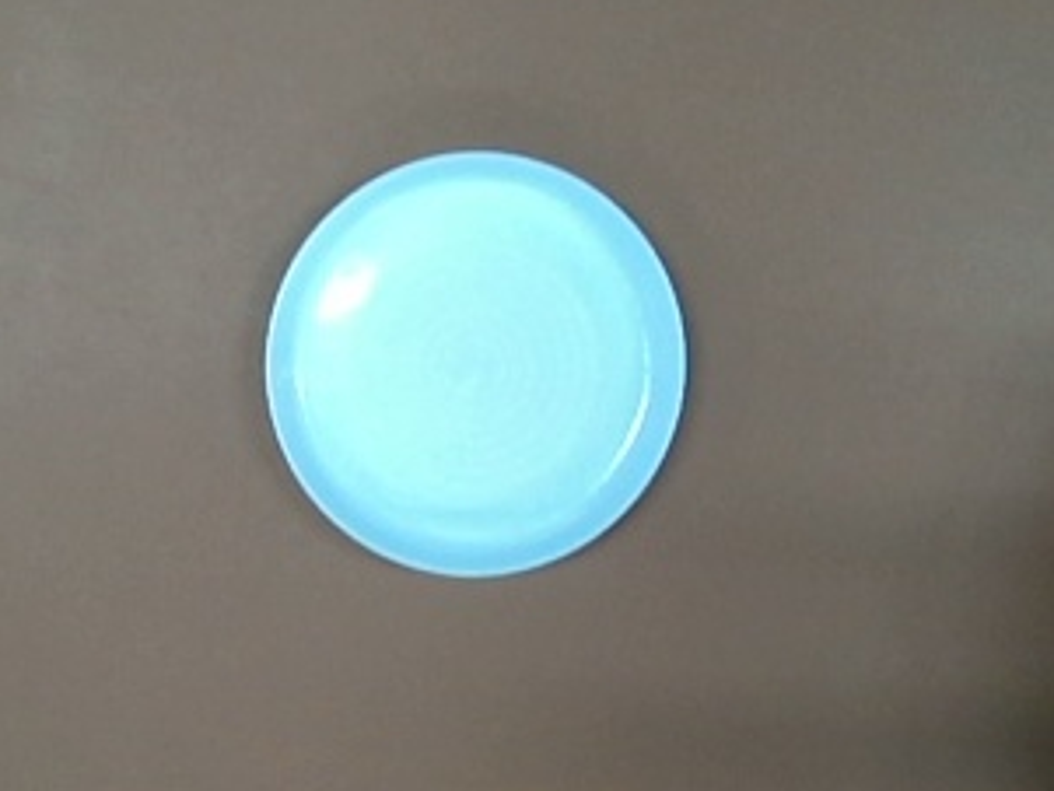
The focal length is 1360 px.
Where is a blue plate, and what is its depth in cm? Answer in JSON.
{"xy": [477, 362], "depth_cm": 61.2}
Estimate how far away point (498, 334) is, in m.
0.609
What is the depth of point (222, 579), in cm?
63.9
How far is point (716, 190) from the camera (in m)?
0.601
